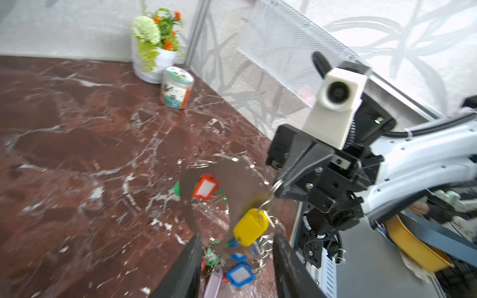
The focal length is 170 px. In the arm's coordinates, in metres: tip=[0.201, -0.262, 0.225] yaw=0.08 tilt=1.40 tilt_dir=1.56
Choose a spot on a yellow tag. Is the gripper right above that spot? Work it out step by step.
Yellow tag: pixel (252, 226)
Going straight down, the gripper lands: below the picture
Offset right in the picture ~ 0.035 m
Offset up in the picture ~ 0.036 m
Picture right, in the arm's axes = (cos(yaw), sin(yaw)) = (cos(0.08), sin(0.08)) = (0.997, 0.080)
Picture up, in the arm's axes = (-sin(yaw), cos(yaw)) = (-0.080, 0.997)
Move = offset right * picture right + offset up * picture up = 0.035 * (0.997, 0.080) + 0.036 * (-0.080, 0.997) = (0.032, 0.039) m
Goal = tip + move = (0.201, -0.262) + (0.032, 0.039) = (0.233, -0.223) m
Length of the move = sqrt(0.032**2 + 0.039**2) = 0.050 m
Lined up (within 0.02 m)? 0.050 >= 0.02, so no
